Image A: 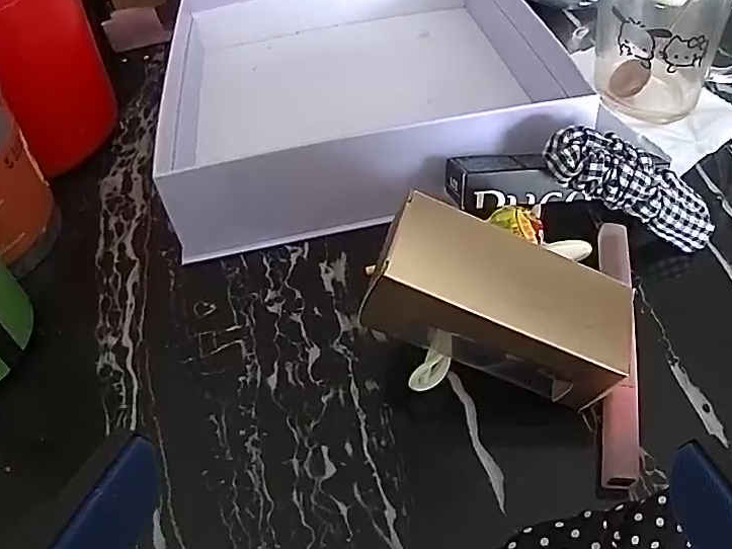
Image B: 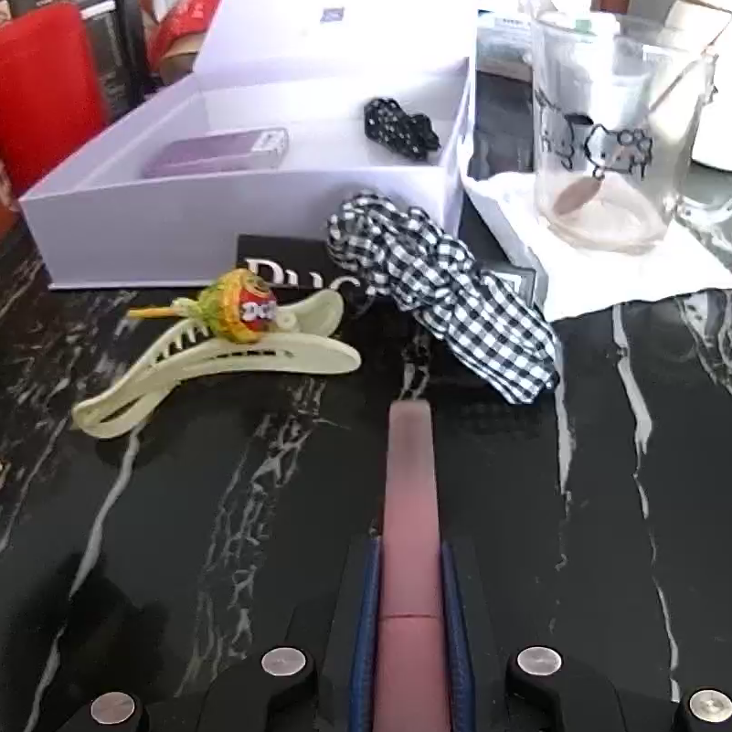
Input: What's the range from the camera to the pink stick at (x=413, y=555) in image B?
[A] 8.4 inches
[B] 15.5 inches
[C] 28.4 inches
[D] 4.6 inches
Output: D
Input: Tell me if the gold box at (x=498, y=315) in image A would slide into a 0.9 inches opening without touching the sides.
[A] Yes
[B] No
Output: B
